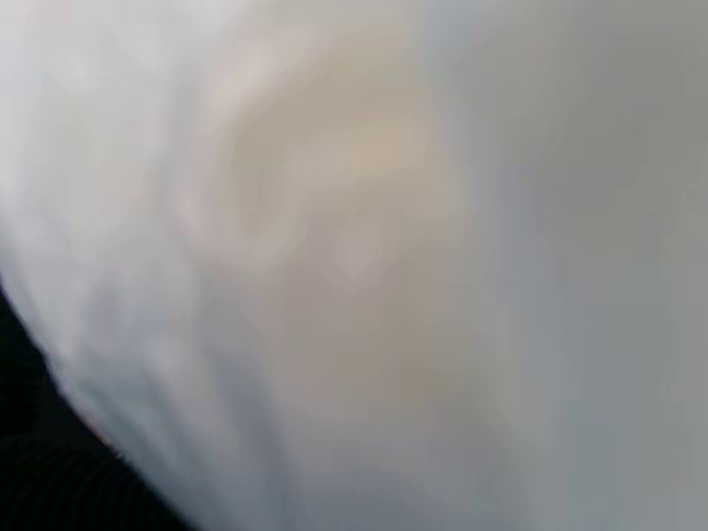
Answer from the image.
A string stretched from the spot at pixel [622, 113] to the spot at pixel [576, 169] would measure 1.2 cm.
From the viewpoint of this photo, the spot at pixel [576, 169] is 7.8 cm away.
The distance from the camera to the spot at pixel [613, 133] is 7.8 cm.
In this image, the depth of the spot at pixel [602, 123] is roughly 7.8 cm.
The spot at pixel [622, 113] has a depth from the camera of 7.8 cm.
